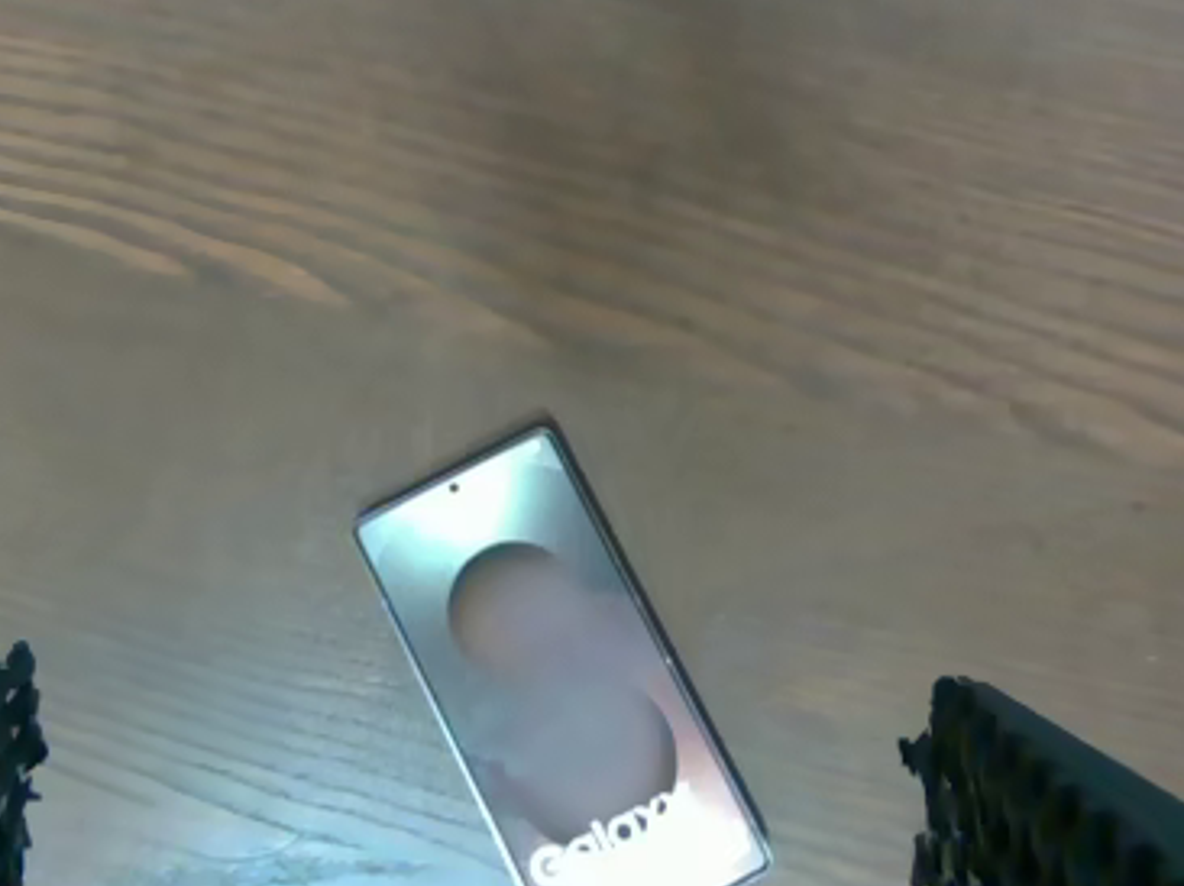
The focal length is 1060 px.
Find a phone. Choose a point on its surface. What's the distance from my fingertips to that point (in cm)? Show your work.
Where the fingertips would meet: at (488, 738), depth ≈ 9.5 cm
Phone: at (616, 806), depth ≈ 35.1 cm
Forward = object depth - fingertip depth = 35.1 - 9.5 = 25.6 cm
Right of the fingertips ≈ 4.0 cm
Down from the fingertips ≈ 11.4 cm
Distance = sqrt(forward^2 + right^2 + down^2) = sqrt(25.6^2 + 4.0^2 + 11.4^2) = 28.3 cm
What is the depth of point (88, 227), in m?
0.389
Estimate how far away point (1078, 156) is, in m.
0.397
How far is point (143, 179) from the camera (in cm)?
39.3
